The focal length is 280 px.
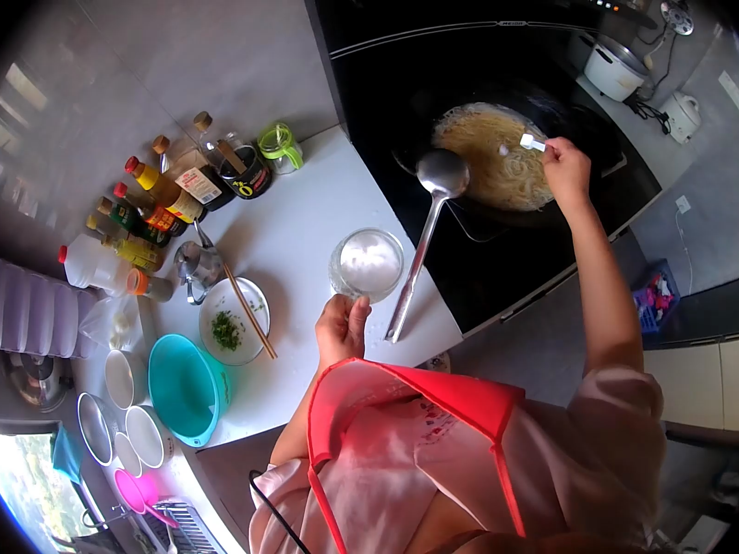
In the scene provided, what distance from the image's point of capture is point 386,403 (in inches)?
16.12

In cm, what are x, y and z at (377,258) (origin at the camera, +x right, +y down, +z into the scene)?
(1.1, -2.5, 38.9)

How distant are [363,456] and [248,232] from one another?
542 mm

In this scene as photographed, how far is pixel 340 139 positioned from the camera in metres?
0.651

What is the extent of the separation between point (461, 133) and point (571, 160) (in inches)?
11.00

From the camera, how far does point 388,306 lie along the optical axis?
0.538 meters

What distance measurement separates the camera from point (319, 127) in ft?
2.103

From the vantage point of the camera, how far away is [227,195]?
2.046 ft

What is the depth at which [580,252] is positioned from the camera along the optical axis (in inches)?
11.80

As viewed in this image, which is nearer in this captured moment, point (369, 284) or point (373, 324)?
point (369, 284)

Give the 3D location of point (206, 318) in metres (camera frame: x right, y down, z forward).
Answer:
(-0.362, 0.092, 0.551)

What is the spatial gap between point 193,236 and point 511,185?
74.5cm

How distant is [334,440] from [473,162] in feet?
1.789

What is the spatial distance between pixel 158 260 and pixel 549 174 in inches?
35.31

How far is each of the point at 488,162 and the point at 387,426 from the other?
48.7 centimetres

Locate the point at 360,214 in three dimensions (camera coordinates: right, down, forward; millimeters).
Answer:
(-20, -133, 597)

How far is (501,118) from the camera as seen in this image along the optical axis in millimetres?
506

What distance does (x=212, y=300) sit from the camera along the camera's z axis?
22.24 inches

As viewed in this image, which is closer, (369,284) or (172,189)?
(369,284)

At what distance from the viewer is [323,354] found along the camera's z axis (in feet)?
1.107
